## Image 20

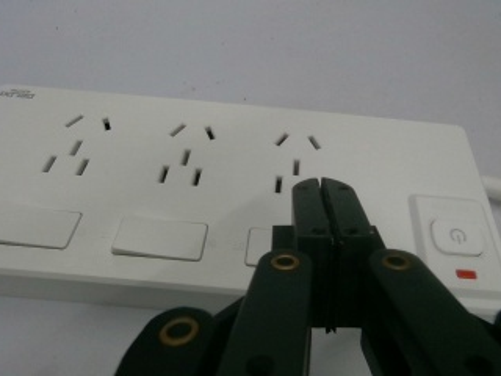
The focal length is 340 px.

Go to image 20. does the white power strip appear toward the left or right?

Left

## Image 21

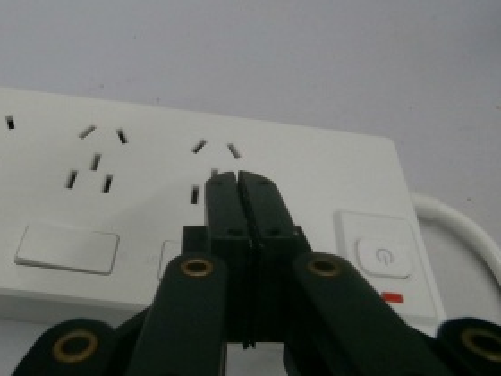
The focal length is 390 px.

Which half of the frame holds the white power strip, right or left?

Left

